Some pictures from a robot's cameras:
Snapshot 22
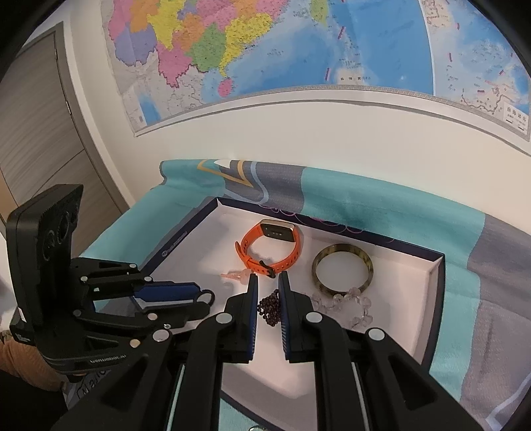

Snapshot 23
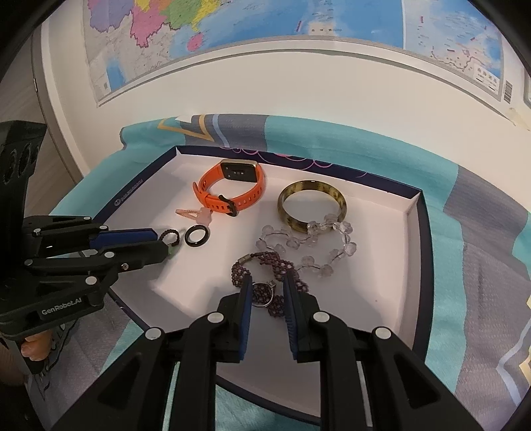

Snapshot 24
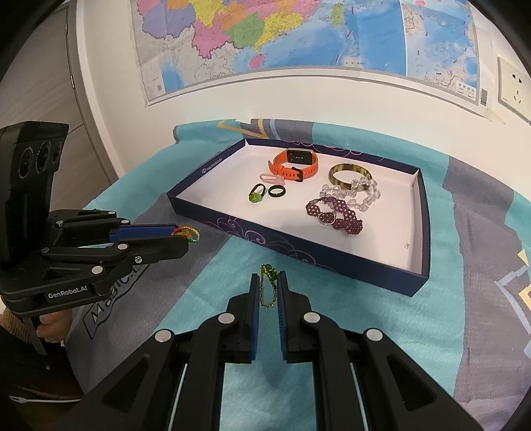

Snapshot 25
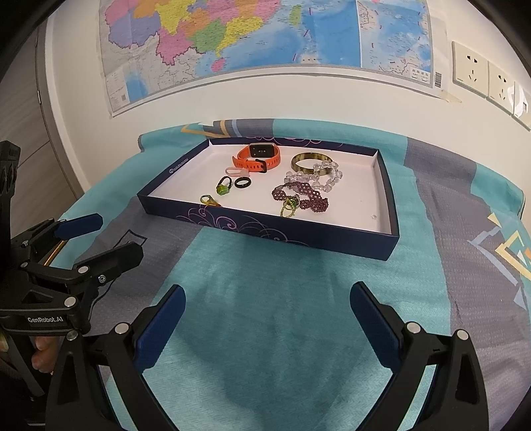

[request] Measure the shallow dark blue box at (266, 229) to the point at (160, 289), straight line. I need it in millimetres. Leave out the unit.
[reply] 112
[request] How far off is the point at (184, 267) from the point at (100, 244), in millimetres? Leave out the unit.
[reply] 157
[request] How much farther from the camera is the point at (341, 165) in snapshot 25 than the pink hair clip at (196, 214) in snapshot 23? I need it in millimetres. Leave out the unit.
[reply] 91
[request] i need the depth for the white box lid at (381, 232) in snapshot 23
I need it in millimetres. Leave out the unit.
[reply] 156
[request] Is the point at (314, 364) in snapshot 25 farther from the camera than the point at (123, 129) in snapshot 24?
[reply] no
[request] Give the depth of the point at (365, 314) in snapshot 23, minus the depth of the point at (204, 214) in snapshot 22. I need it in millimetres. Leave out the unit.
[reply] -166
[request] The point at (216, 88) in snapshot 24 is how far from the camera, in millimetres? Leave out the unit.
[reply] 394
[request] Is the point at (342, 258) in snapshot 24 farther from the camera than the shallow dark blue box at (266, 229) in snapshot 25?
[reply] no
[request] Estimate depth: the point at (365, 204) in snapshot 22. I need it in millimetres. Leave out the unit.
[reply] 229
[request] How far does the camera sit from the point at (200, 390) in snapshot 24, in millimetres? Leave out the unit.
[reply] 43
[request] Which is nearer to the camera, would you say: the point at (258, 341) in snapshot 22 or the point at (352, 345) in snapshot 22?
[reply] point at (352, 345) in snapshot 22
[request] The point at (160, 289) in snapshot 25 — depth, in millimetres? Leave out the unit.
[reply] 161
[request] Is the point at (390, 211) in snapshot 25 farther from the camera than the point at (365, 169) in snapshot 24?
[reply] no
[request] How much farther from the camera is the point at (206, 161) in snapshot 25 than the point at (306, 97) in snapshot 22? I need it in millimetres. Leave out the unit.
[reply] 130
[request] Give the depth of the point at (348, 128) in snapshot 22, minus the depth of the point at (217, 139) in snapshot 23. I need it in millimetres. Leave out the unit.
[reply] -94
